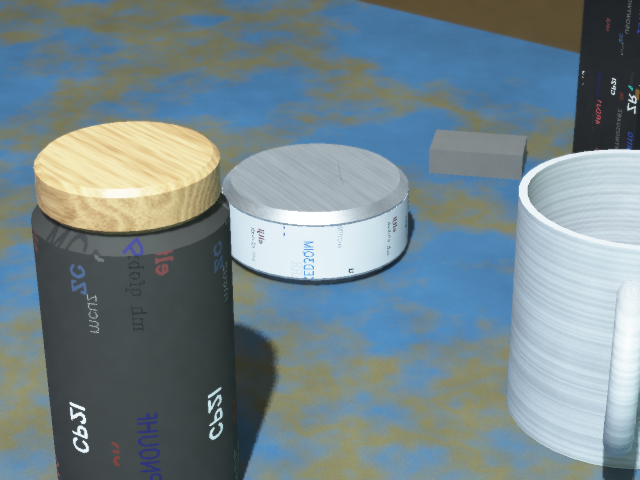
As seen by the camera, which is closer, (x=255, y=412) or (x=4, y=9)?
(x=255, y=412)

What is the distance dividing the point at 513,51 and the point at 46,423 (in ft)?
1.559

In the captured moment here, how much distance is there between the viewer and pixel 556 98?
33.36 inches

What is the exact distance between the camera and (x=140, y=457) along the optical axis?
468 mm

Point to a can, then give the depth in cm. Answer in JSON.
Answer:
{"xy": [317, 213], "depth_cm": 62.9}

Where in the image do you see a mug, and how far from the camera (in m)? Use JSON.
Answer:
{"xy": [578, 308], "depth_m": 0.499}

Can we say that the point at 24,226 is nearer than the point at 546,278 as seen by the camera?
No

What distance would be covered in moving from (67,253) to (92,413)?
0.184 feet

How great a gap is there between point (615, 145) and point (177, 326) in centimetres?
24.0

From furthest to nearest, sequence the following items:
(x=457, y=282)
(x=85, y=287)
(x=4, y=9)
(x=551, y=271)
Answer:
(x=4, y=9)
(x=457, y=282)
(x=551, y=271)
(x=85, y=287)

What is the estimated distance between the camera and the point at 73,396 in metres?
0.465

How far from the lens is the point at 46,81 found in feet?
2.880

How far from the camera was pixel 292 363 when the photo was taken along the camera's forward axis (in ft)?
1.919

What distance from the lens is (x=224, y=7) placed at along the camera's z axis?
3.305 feet

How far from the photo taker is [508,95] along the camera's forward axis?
852mm

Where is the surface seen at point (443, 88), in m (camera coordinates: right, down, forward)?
(0.073, -0.090, 0.863)

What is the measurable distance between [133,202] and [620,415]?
169 mm

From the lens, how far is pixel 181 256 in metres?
0.442

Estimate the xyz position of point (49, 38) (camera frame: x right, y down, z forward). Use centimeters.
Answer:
(-17.6, -13.1, 95.0)
